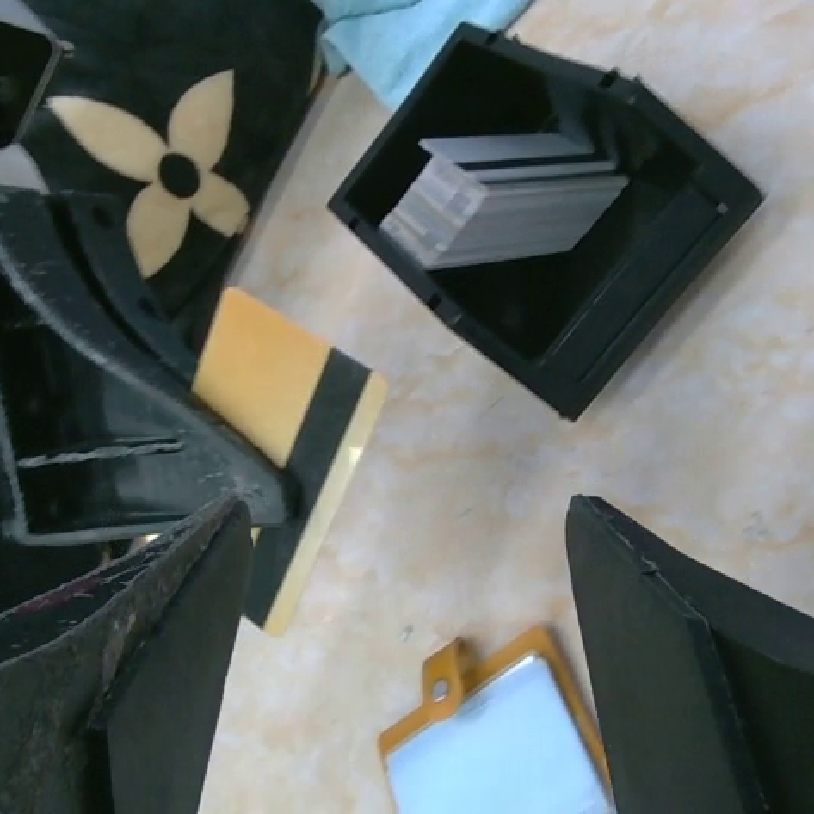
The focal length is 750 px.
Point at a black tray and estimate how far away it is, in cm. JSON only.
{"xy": [641, 298], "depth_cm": 30.6}
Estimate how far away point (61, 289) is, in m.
0.20
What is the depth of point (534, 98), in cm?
38.3
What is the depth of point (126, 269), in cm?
22.8
